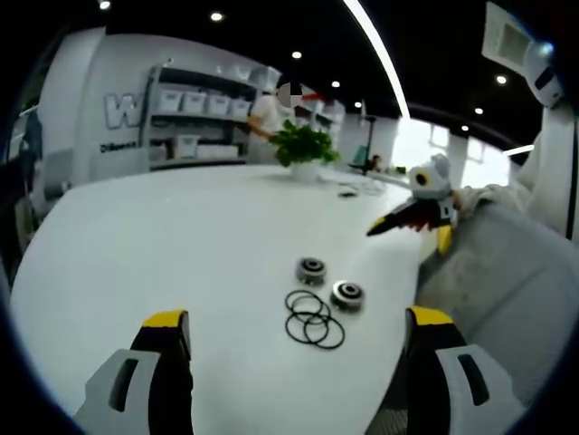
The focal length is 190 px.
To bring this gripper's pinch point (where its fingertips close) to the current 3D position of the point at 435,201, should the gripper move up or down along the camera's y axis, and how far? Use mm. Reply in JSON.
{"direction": "up", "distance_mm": 98}

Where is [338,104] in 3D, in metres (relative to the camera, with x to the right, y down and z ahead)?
(1.086, -2.873, 3.952)

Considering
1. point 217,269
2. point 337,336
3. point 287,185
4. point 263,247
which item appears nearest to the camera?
point 337,336

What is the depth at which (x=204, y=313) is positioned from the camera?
0.555 ft

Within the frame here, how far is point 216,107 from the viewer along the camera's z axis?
6.055ft

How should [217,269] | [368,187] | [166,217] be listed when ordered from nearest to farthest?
1. [217,269]
2. [166,217]
3. [368,187]

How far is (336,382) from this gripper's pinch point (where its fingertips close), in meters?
0.083

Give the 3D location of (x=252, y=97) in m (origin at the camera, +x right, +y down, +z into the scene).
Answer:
(-0.615, -1.880, 2.395)

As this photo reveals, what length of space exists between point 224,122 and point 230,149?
1.367ft

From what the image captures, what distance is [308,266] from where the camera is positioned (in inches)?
9.74

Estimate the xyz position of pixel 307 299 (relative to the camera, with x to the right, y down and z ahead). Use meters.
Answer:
(0.016, 0.090, 0.216)

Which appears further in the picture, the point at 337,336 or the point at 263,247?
the point at 263,247

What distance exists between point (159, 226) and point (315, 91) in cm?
450.9

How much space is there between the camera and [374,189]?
110.7 centimetres

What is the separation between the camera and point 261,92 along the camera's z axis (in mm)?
2198

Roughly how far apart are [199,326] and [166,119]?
8.011ft

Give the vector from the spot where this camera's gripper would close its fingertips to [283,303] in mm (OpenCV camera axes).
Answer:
(-15, 32, 91)

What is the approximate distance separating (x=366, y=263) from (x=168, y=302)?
302 millimetres

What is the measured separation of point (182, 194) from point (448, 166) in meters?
0.684

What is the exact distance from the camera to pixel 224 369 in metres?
0.118

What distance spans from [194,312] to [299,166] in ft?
2.805

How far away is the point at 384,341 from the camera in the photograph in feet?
0.530

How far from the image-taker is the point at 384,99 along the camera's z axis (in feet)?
13.058

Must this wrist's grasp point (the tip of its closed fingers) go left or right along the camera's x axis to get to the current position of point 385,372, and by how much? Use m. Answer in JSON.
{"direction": "right", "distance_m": 0.082}

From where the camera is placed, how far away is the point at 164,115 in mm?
1465

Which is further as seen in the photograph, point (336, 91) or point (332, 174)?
point (336, 91)

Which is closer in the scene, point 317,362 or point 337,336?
point 317,362
